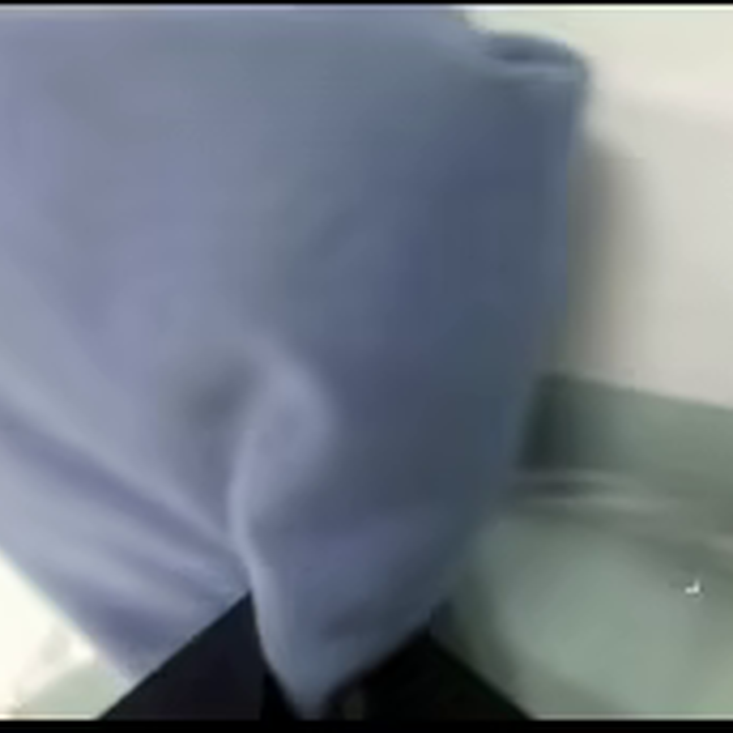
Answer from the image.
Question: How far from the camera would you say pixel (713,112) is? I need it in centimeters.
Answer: 12.0 centimeters.

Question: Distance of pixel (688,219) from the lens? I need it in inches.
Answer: Around 5.0 inches.

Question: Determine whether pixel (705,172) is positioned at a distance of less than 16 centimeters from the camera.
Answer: yep

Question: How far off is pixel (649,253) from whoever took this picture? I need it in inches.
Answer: 5.3 inches or so.

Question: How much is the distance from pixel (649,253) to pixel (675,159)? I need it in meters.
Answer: The distance is about 0.013 meters.

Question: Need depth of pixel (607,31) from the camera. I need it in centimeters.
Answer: Somewhere near 12.6 centimeters.

